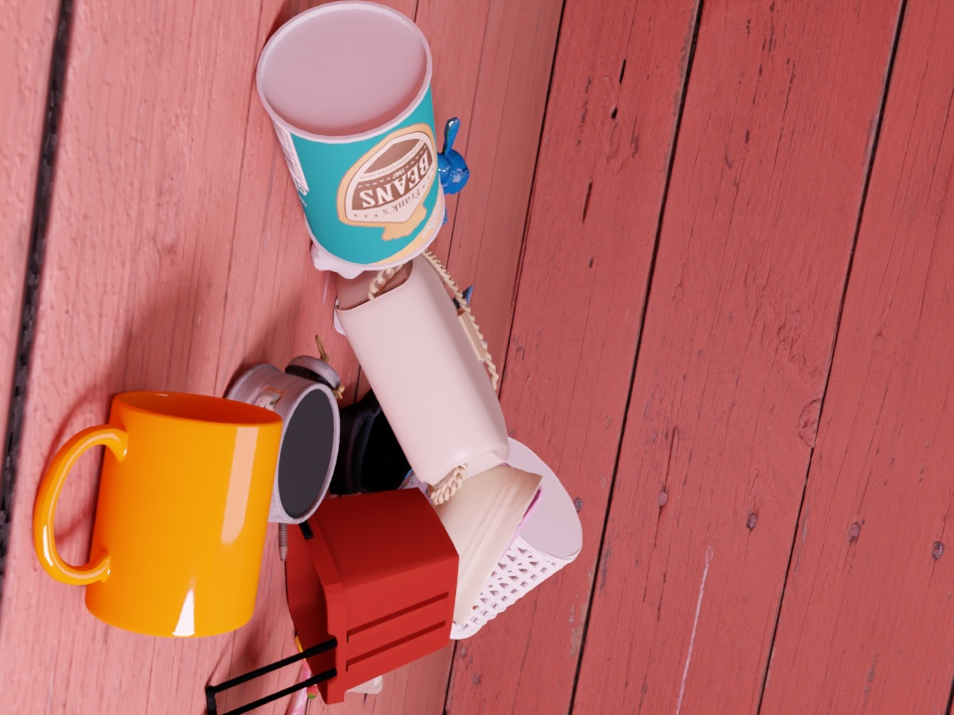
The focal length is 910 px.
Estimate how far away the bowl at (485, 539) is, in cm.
81.9
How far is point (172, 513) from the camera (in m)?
0.373
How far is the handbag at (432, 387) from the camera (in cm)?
77.8
